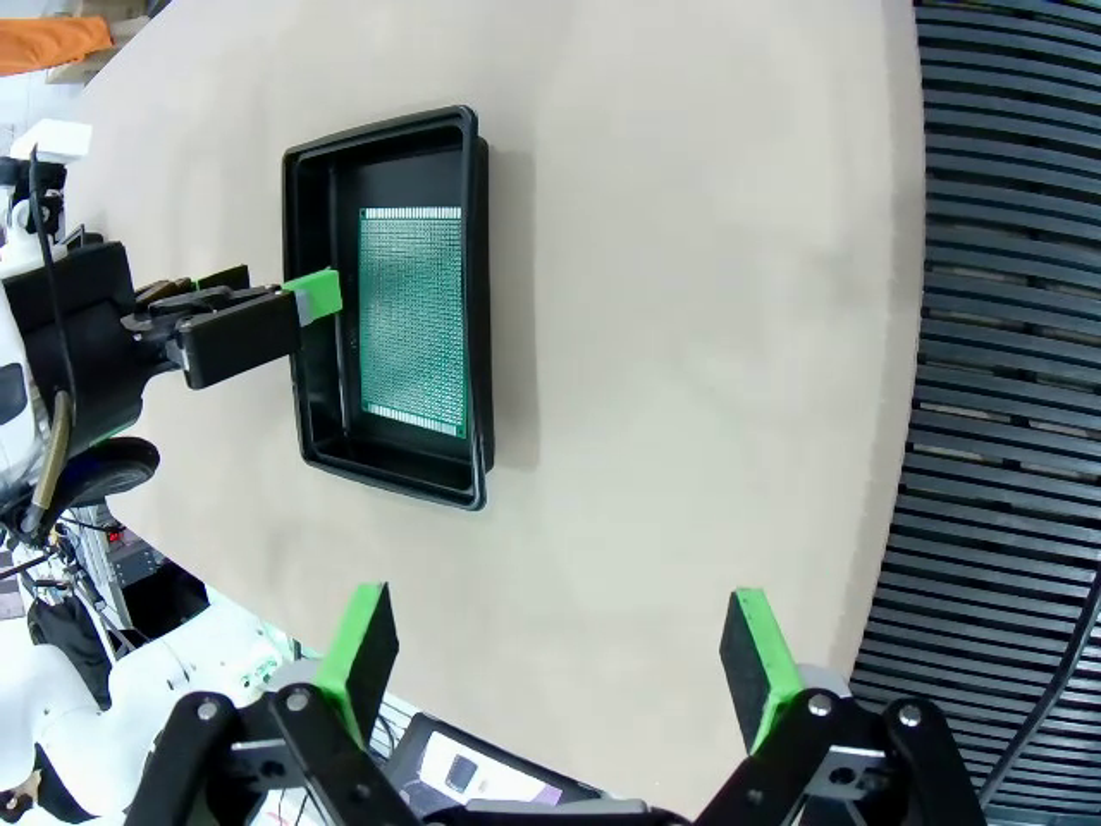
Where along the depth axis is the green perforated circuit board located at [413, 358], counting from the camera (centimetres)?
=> 32.9 cm
